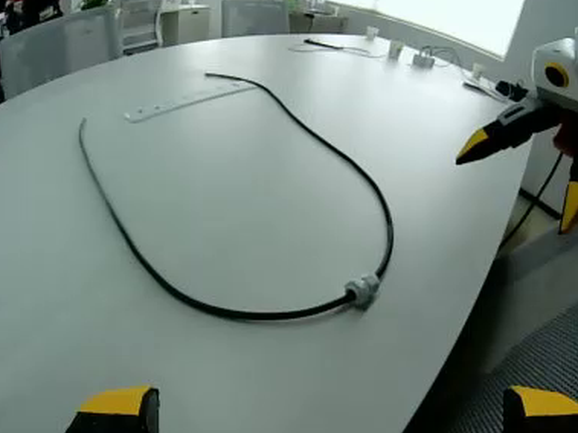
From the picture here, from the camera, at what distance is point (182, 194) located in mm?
373

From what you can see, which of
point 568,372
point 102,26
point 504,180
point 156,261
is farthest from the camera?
point 102,26

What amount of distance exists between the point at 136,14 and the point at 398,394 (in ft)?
12.492

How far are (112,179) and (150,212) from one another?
4.08 inches

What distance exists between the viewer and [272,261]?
12.08 inches

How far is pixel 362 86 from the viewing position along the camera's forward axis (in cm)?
81.9

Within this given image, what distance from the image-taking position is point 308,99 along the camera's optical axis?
0.667 m

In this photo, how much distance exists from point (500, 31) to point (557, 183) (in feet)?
4.150

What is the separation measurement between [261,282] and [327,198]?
152 mm

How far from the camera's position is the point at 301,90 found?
71.4 cm

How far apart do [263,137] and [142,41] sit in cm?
342.0

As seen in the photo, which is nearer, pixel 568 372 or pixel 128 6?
pixel 568 372

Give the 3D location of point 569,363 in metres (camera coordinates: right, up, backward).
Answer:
(0.215, -0.110, -0.159)

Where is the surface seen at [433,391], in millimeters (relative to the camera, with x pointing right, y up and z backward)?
(126, -154, -235)

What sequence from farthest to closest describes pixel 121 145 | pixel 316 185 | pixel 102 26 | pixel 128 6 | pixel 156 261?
pixel 128 6
pixel 102 26
pixel 121 145
pixel 316 185
pixel 156 261

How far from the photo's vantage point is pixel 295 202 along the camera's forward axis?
15.04 inches

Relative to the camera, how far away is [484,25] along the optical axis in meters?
1.794

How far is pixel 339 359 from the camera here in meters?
0.234

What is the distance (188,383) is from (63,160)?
1.350 feet

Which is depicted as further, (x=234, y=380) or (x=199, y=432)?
(x=234, y=380)

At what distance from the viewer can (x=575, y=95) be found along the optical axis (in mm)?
190

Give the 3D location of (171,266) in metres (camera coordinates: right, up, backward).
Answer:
(-0.112, -0.044, -0.290)

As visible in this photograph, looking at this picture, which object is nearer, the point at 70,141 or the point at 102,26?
the point at 70,141
